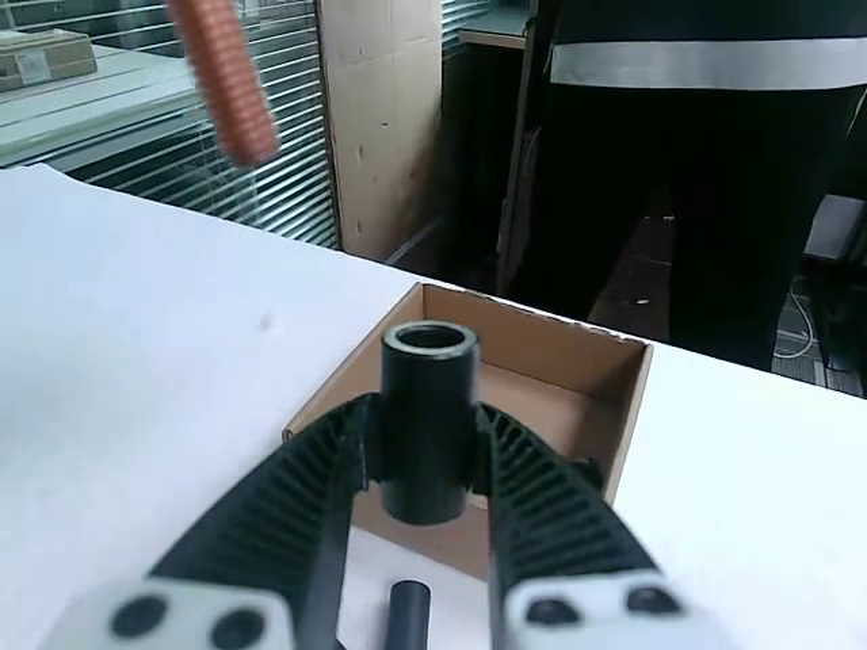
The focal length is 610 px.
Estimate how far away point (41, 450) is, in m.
0.335
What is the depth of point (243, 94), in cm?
8.7
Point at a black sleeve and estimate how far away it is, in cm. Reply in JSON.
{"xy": [430, 393], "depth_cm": 12.9}
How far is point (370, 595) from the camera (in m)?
0.277
